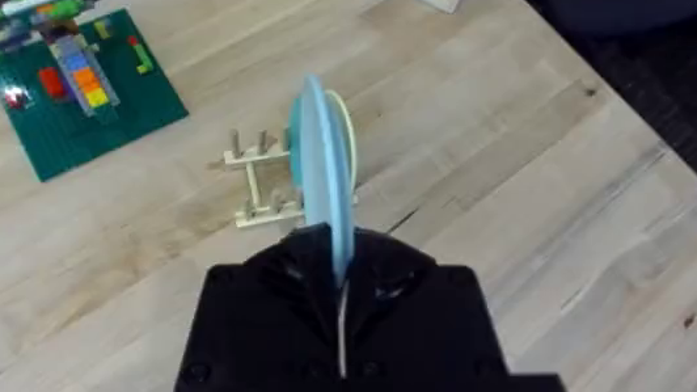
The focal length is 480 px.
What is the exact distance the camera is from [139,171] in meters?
0.490

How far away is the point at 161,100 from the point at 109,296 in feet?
0.701

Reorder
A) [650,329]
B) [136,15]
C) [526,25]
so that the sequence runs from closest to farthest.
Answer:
[650,329] → [136,15] → [526,25]

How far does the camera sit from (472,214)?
529 mm

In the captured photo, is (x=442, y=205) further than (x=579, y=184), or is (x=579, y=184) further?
(x=579, y=184)

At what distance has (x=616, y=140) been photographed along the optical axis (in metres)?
0.591

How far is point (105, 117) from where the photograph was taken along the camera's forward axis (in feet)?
1.438

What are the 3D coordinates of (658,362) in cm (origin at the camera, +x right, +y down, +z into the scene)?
(32.0, 17.3, 50.3)

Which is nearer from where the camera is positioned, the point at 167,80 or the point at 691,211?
the point at 167,80

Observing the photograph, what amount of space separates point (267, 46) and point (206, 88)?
91 mm

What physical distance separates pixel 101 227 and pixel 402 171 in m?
0.316

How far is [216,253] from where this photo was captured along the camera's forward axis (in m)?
0.472

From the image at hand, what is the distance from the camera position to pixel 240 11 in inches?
22.72

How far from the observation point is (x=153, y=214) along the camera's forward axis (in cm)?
47.7

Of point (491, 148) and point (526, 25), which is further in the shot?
point (526, 25)

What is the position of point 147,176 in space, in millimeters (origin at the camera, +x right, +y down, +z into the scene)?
(-207, -20, 489)

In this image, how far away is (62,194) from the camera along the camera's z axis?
470 mm

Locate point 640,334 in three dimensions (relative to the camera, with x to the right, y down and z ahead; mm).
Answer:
(306, 146, 510)

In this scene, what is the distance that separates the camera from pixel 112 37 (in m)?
0.534

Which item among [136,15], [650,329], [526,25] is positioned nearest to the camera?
[650,329]

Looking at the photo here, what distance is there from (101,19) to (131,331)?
351 millimetres

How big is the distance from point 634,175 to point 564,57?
0.173 metres

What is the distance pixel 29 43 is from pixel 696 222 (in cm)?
78.0
